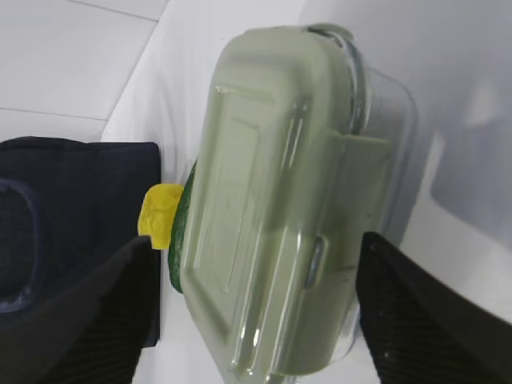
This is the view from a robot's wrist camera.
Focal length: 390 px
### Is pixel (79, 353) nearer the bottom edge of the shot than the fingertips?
Yes.

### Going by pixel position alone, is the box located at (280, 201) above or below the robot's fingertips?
Above.

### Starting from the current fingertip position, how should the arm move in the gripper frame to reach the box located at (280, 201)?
Right by 9 millimetres, up by 11 millimetres and forward by 17 millimetres.

